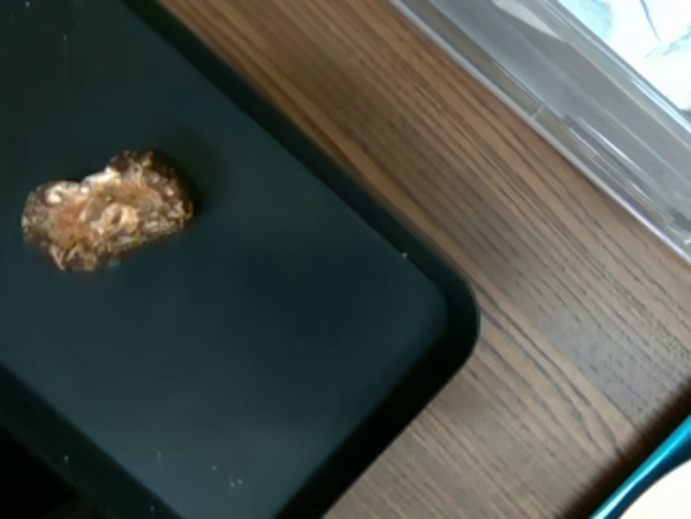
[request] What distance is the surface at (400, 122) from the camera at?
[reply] 0.300 metres.
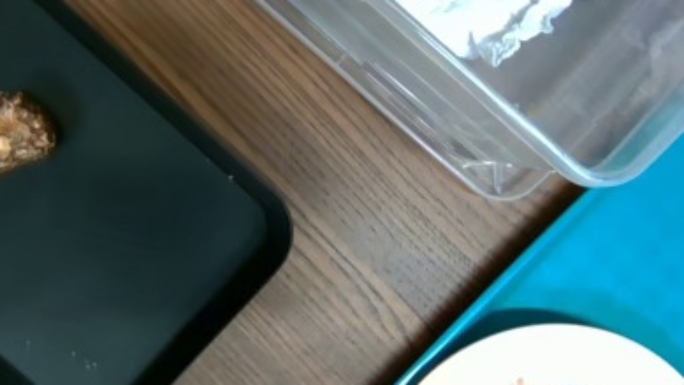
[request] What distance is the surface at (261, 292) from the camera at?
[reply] 0.297 metres.
